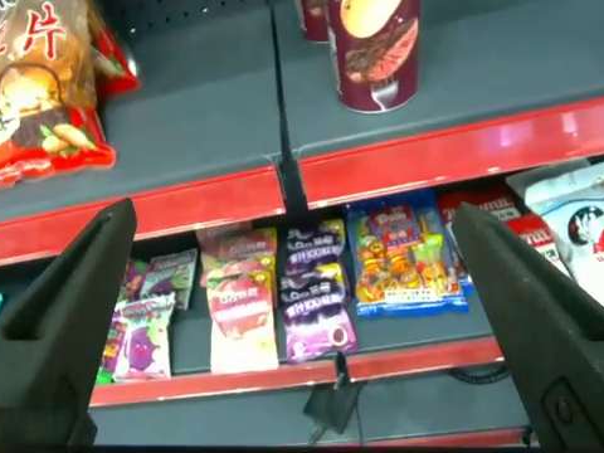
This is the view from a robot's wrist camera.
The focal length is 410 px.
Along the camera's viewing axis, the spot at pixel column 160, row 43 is 49.7 centimetres out.
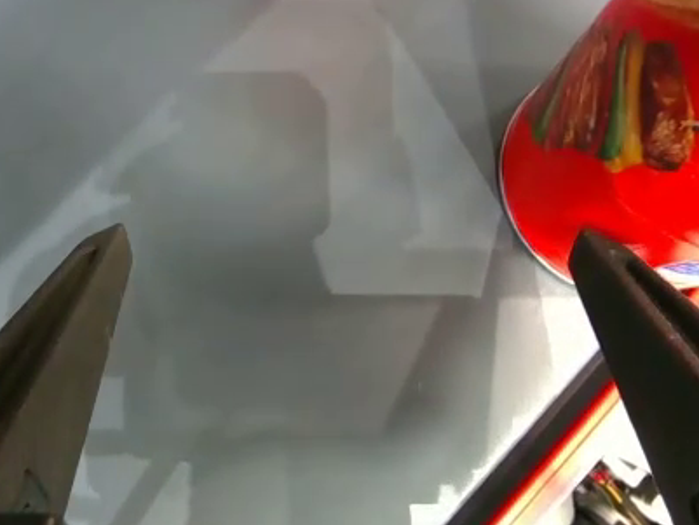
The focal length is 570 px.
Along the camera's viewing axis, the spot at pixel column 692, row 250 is 11.5 centimetres out.
